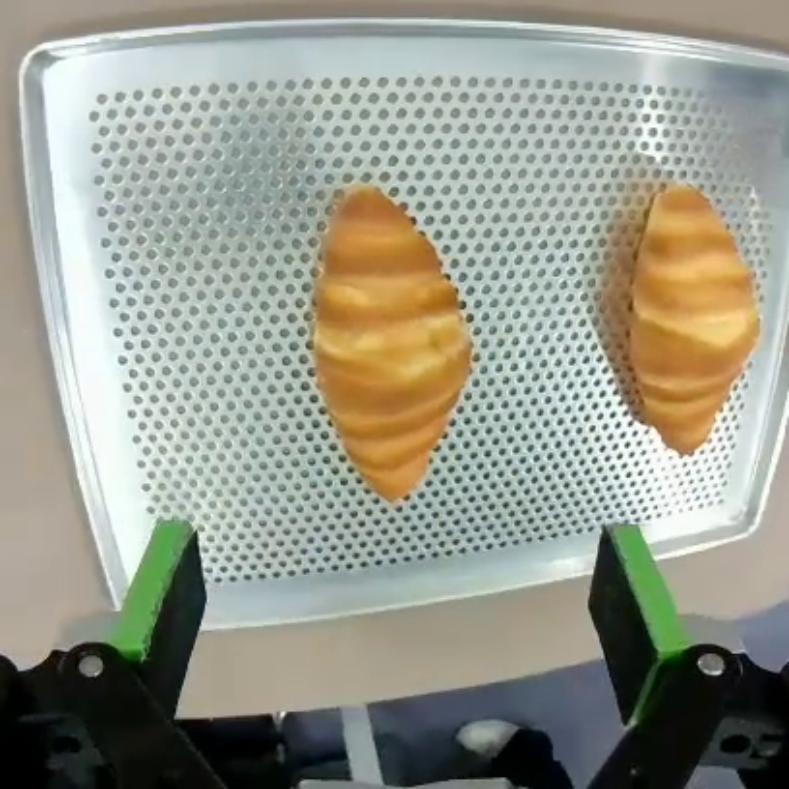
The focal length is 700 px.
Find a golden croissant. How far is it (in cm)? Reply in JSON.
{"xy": [391, 345], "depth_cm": 28.4}
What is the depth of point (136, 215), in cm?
28.9
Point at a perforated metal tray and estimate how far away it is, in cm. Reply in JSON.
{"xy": [190, 151], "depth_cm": 28.5}
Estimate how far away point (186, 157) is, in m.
0.285
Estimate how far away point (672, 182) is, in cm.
33.4
